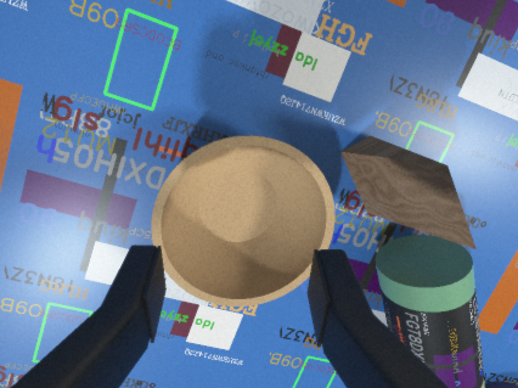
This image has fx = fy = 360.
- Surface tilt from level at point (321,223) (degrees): 73 deg
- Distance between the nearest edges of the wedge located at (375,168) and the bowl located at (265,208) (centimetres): 2.7cm
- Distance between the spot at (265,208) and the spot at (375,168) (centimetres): 6.1cm
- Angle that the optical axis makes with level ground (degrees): 67 deg
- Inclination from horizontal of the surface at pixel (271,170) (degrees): 42 deg
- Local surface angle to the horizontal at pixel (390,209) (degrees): 73 deg
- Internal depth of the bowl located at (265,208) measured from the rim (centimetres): 2.7cm
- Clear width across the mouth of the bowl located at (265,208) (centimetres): 7.9cm
